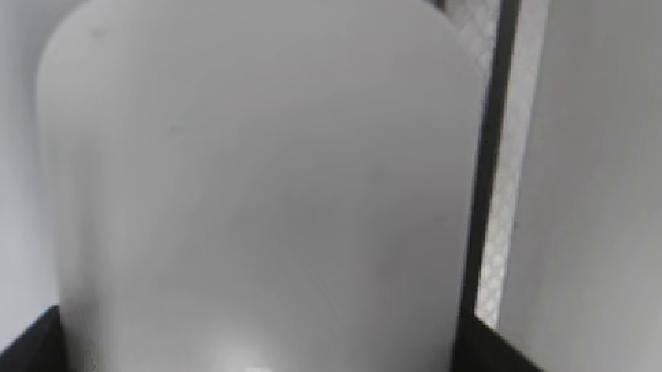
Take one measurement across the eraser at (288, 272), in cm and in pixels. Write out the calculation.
Physical size ≈ 6.2 cm
Opposite edges: (59, 272), (462, 272)
Size in the image = 462 - 59 = 403 px
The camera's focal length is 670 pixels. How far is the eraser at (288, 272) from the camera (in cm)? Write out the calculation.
Distance = focal length × physical size / size in the image = 670 × 6.2 / 403 = 10.3 cm
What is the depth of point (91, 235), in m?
0.102
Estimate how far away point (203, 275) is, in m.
0.103
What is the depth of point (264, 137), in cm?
9.7
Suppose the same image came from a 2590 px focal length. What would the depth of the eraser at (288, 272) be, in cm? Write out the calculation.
Distance = focal length × physical size / size in the image = 2590 × 6.2 / 403 = 39.8 cm
